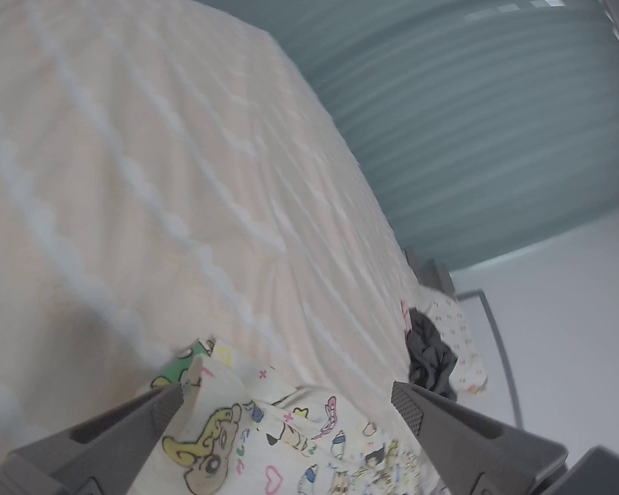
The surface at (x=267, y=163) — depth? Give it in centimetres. Roughly 31 centimetres from the viewpoint.
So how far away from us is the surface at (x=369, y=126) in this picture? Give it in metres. Maybe 1.27 metres.
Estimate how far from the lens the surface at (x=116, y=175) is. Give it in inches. Estimated at 5 inches.
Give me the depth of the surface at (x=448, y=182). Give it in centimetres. 136 centimetres.
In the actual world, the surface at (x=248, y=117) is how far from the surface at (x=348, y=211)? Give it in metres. About 0.36 metres.
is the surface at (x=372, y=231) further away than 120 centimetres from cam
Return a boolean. false
